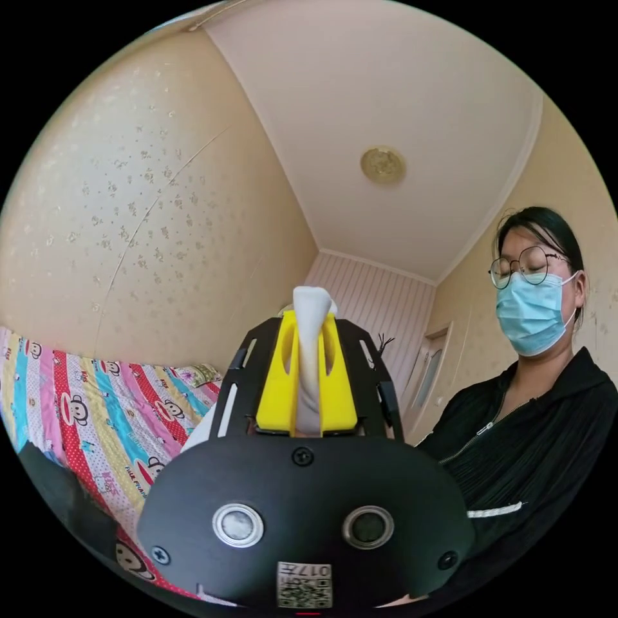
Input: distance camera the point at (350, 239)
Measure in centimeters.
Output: 298.4 cm
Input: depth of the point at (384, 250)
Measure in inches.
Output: 112.3 in
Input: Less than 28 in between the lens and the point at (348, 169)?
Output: No
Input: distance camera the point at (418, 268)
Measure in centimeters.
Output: 286.0 cm
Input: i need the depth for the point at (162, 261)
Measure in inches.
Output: 47.3 in
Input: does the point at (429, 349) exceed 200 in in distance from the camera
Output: No
